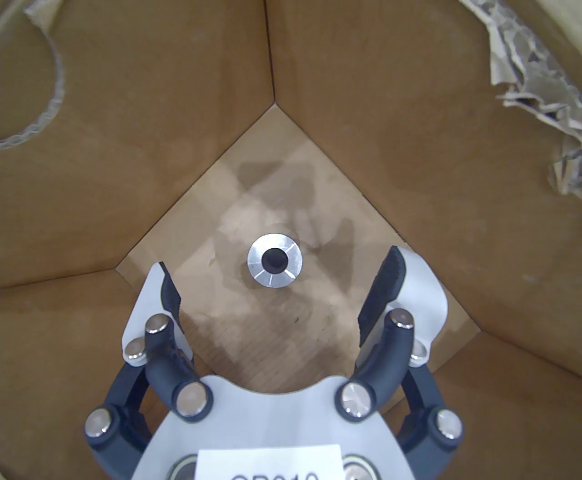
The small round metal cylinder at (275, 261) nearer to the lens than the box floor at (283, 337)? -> Yes.
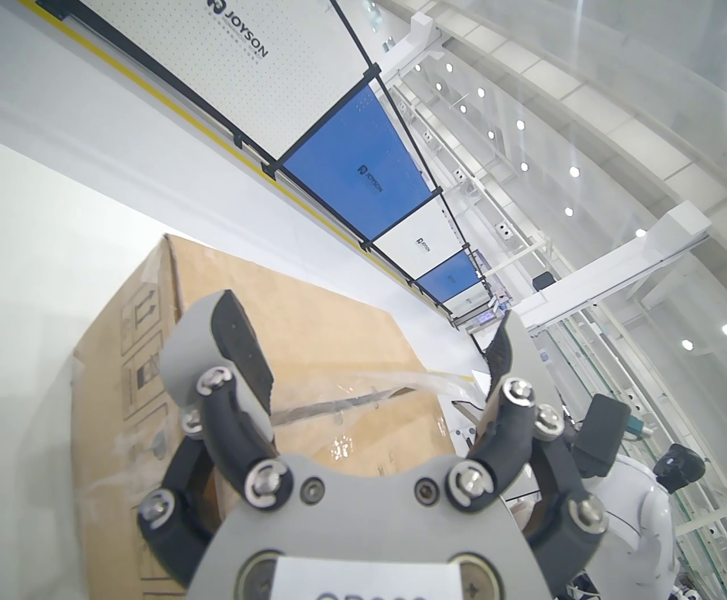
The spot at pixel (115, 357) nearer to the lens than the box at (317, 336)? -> Yes.
